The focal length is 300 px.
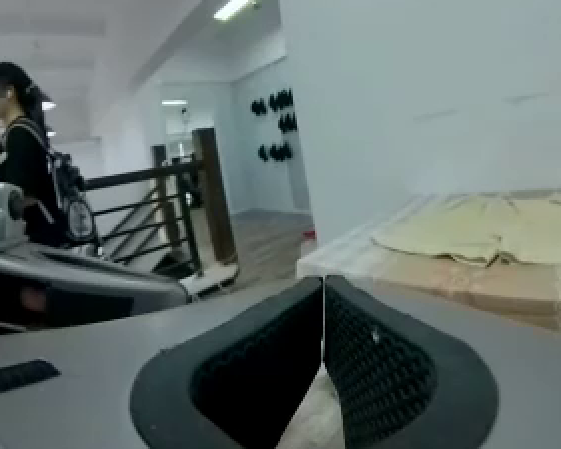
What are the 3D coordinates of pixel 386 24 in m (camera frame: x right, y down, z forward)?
(0.391, -0.729, 0.907)

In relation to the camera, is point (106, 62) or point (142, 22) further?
point (106, 62)

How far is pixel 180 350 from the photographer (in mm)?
77

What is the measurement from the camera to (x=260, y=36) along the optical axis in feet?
12.893

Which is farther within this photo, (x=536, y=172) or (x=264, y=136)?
(x=264, y=136)

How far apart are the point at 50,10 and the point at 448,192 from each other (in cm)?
567.8

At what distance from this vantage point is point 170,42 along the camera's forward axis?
95.75 inches

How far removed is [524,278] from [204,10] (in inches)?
97.21

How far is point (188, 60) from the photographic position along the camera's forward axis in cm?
450.6

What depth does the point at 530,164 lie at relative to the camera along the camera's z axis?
2.372ft

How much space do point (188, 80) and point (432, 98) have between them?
460.8 centimetres

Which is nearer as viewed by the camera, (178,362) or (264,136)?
(178,362)

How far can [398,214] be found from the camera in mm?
884

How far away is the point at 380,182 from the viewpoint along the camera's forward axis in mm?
1166

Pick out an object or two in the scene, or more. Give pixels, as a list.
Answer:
- person (26, 164)

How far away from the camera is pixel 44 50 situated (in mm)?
4085

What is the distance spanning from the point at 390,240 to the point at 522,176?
1.637 ft

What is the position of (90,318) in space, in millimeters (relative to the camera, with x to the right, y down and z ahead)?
(-93, 50, 145)
